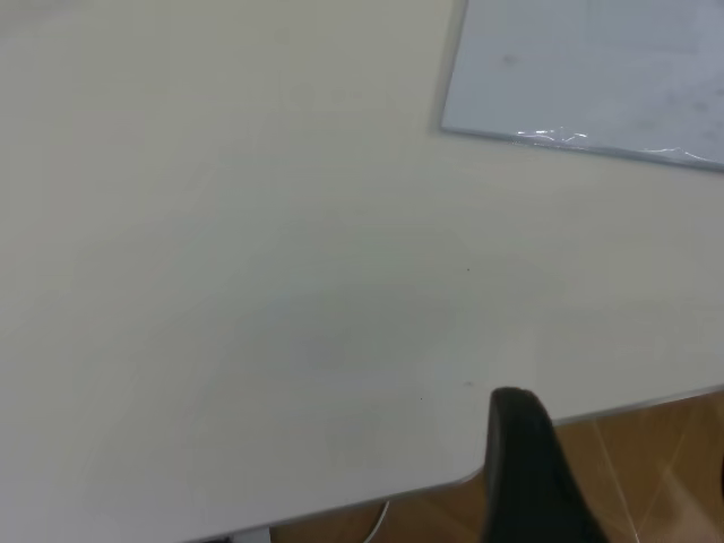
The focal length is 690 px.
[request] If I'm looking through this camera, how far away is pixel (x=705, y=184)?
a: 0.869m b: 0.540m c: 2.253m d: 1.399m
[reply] b
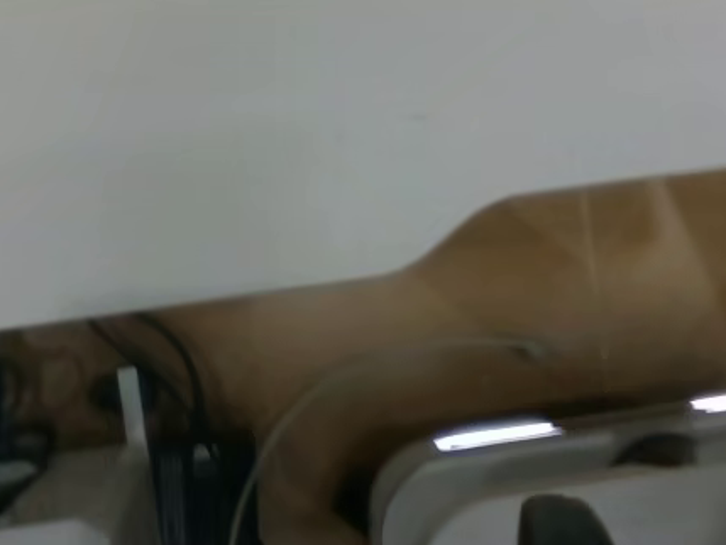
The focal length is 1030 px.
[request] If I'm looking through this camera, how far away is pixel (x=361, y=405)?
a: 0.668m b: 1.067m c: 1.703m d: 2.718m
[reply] b
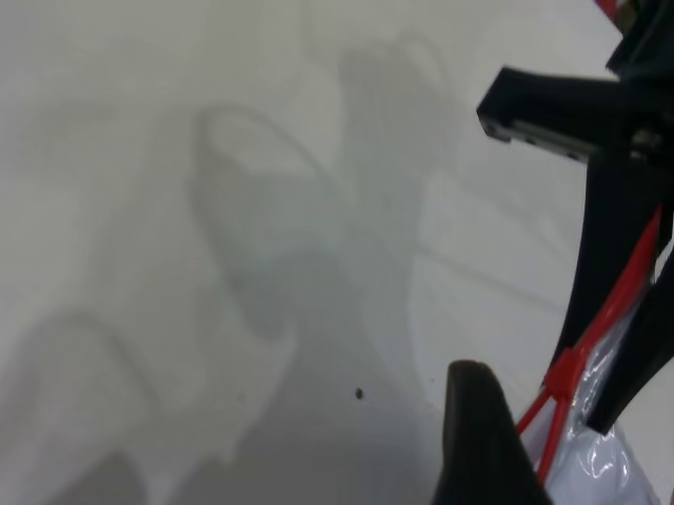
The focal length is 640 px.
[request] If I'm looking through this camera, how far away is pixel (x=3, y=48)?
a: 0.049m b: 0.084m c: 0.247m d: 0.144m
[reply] c
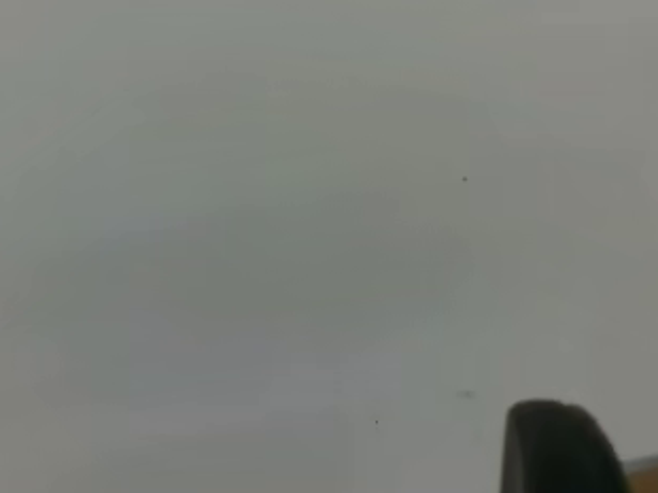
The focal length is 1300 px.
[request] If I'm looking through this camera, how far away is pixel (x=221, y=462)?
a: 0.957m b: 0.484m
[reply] b
